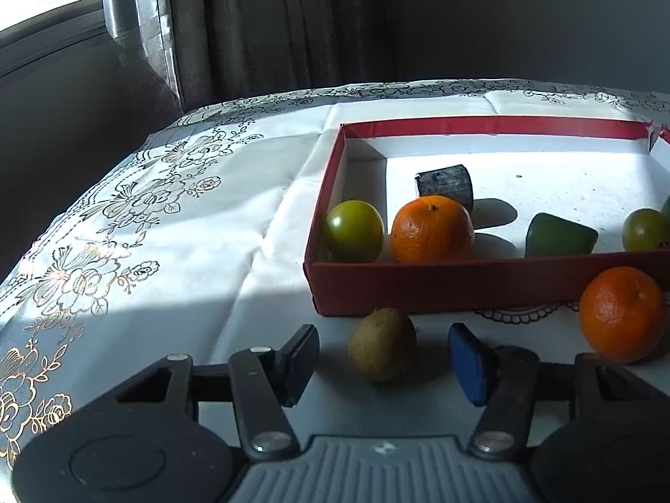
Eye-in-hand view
Which side of the green fruit at column 353, row 229, left or right in the image, would need padding to protect it from a sideways knock against the orange fruit at column 622, row 307?
A. left
B. right
Answer: B. right
Using screen coordinates where y increases downward, is the dy needed to move a cursor from the orange fruit at column 622, row 307 to the green fruit at column 353, row 229 positive or negative?
A. negative
B. positive
Answer: A. negative
Suppose a robot drags the tray at column 586, row 171 a little to the right. Relative to the image, is that toward the centre or away from the centre?
A. away from the centre
B. toward the centre
Answer: A. away from the centre
